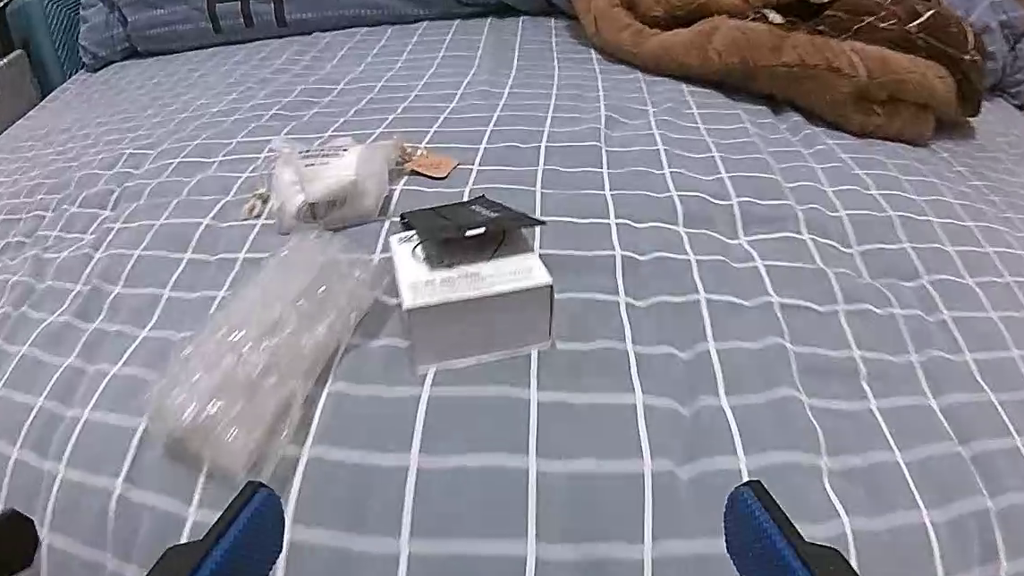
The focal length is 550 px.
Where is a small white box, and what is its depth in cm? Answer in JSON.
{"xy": [478, 309], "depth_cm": 25.1}
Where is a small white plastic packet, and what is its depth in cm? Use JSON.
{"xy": [229, 398], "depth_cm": 21.0}
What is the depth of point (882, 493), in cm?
21.0
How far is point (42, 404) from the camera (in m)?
0.239
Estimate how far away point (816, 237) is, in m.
0.347
